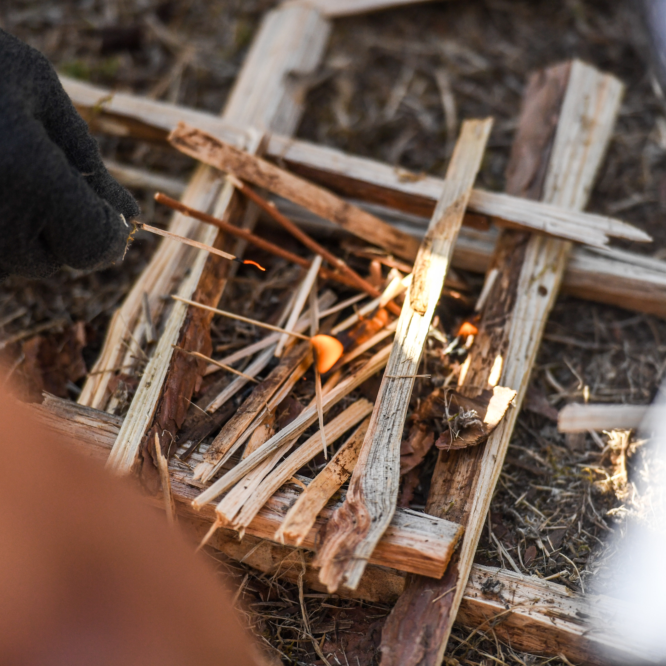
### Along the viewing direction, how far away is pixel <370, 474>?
328 mm

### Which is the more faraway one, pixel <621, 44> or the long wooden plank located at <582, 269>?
Pixel <621, 44>

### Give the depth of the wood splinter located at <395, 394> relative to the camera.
347 mm

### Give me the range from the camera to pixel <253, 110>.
459 mm

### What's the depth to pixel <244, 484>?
337 mm

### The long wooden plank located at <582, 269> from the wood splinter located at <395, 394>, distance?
145 mm

